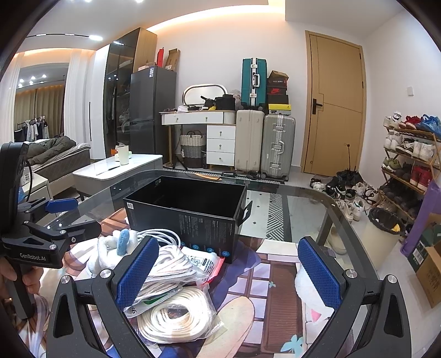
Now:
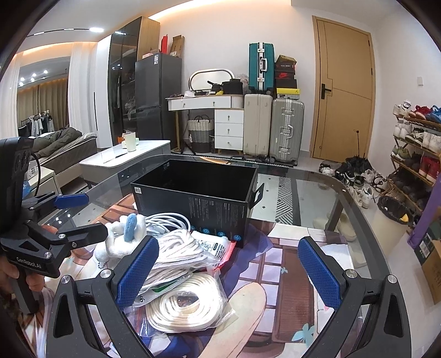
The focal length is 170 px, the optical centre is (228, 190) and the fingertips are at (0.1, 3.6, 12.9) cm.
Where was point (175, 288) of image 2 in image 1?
[165, 301]
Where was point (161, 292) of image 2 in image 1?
[152, 305]
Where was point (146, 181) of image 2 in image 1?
[138, 197]
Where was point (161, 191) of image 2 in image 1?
[152, 207]
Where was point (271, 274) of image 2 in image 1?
[259, 288]
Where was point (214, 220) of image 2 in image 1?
[203, 237]
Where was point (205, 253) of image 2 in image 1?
[195, 268]
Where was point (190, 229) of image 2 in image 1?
[180, 245]
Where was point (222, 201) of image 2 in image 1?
[211, 218]
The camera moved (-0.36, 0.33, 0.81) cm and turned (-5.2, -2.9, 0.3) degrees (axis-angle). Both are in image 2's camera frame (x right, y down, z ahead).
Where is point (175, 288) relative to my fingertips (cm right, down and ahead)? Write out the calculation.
In image 1: (165, 301)
Lens distortion: too large to triangulate
Estimated depth ~ 13.8 cm
Right of the camera ~ -5.1 cm
Down from the camera ~ 9.4 cm
Offset = (right, down, depth) - fingertips = (-5.1, 9.4, 13.8) - (0.1, 3.6, 12.9) = (-5.2, 5.8, 0.9) cm
Is that point where the fingertips would close? no
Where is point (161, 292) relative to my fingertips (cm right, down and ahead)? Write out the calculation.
In image 1: (152, 305)
Lens distortion: too large to triangulate
Estimated depth ~ 12.8 cm
Right of the camera ~ -6.3 cm
Down from the camera ~ 9.5 cm
Offset = (right, down, depth) - fingertips = (-6.3, 9.5, 12.8) - (0.1, 3.6, 12.9) = (-6.4, 5.9, -0.1) cm
Is that point where the fingertips would close? no
